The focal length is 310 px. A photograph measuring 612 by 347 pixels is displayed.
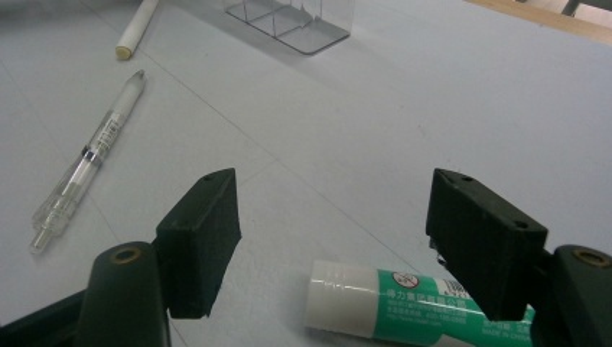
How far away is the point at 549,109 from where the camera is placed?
22.3 centimetres

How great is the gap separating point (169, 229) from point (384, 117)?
17.9 centimetres

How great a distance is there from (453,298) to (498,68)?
219 mm

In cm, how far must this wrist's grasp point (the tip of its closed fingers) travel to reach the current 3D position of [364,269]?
3.7

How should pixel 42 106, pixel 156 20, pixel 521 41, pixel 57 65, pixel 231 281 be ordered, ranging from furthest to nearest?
pixel 156 20
pixel 521 41
pixel 57 65
pixel 42 106
pixel 231 281

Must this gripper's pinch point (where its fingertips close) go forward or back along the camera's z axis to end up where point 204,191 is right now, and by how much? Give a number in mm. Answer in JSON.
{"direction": "back", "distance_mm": 29}

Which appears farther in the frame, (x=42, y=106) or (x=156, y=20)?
(x=156, y=20)

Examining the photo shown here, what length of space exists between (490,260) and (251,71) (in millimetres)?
223

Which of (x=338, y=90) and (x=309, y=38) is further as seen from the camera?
(x=309, y=38)

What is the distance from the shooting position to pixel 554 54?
10.60 inches

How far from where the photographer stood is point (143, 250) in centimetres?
6.5

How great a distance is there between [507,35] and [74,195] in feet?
1.199

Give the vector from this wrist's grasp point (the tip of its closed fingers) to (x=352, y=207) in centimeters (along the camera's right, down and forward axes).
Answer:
(1.7, 1.2, 5.7)

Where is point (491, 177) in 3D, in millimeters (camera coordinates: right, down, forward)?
(109, 2, 184)

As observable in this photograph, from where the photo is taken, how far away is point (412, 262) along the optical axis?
0.150 meters

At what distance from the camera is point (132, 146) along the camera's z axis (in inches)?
7.77

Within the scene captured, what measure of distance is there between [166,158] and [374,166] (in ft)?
0.414

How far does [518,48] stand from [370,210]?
22.9 centimetres

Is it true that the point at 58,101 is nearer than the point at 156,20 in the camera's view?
Yes

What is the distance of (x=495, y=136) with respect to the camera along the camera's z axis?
205 millimetres

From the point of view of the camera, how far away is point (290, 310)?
0.135 meters

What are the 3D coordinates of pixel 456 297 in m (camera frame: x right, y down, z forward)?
(0.056, 0.046, 0.115)

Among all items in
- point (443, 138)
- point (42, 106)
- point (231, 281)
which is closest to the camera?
point (231, 281)

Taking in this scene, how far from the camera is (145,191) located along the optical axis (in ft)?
0.574

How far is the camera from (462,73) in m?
0.251

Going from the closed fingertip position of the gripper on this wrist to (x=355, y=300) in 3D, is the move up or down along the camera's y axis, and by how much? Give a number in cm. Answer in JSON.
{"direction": "down", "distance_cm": 4.0}

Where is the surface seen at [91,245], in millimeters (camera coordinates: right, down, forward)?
(-106, 36, 154)
